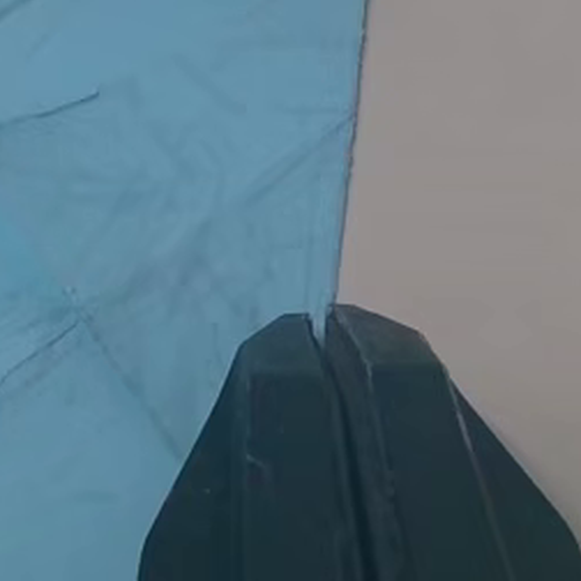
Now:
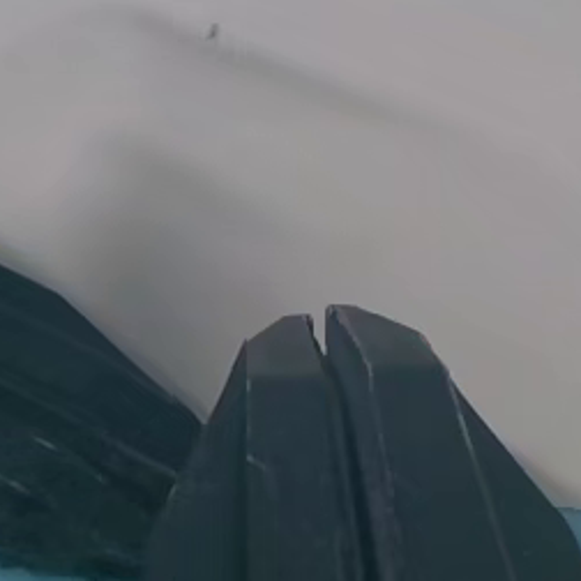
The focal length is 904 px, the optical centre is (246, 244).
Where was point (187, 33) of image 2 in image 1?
out of view
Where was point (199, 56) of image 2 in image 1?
out of view
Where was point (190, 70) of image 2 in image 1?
out of view
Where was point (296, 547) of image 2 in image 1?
on the gripper
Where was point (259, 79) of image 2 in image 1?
out of view
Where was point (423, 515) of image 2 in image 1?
on the gripper
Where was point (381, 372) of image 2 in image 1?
on the gripper
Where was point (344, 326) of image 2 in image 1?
on the gripper
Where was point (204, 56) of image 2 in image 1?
out of view
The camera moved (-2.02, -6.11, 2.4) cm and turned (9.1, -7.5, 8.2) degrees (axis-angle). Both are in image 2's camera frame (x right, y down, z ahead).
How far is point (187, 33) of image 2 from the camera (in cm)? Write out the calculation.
Same point in image 1: out of view, so can't triangulate
Depth: about 22.8 cm
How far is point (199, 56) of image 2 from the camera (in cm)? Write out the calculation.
Same point in image 1: out of view, so can't triangulate
Depth: about 22.0 cm
